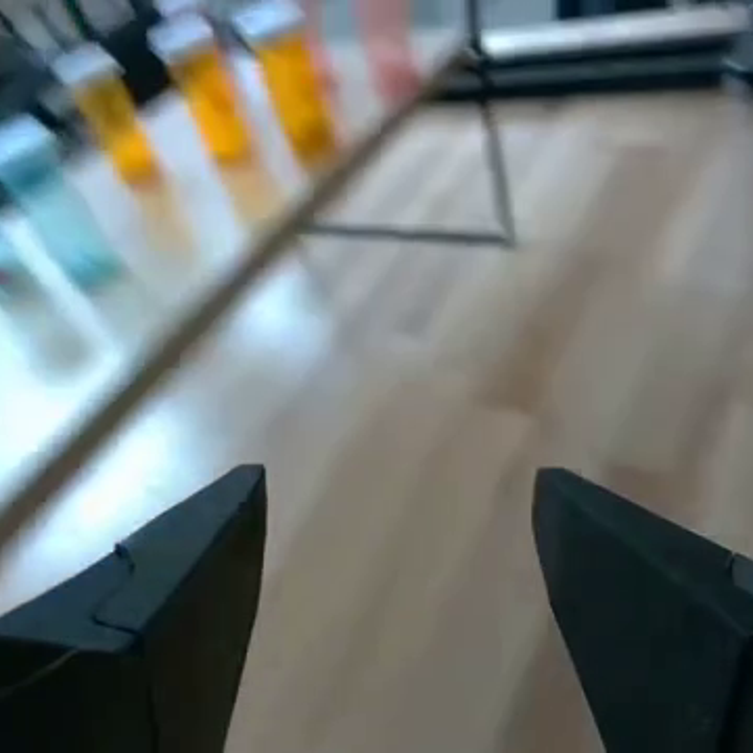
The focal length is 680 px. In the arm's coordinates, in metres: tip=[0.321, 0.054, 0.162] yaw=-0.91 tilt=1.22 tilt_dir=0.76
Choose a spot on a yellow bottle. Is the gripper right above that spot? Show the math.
Yellow bottle: at (88, 70)
Going straight down, the gripper lands: below the picture
Offset right in the picture: about -0.136 m
Offset up in the picture: about 0.277 m
Picture right, in the arm's axes = (cos(yaw), sin(yaw)) = (cos(-0.91), sin(-0.91)) = (0.614, -0.790)
Picture up, in the arm's axes = (-sin(yaw), cos(yaw)) = (0.790, 0.614)
Move = offset right * picture right + offset up * picture up = -0.136 * (0.614, -0.790) + 0.277 * (0.790, 0.614) = (0.135, 0.278) m
New position = tip + move = (0.321, 0.054) + (0.135, 0.278) = (0.456, 0.332) m
Distance to move = sqrt(0.135^2 + 0.278^2) = 0.309 m
Lined up (within 0.02 m)? 0.309 >= 0.02, so no
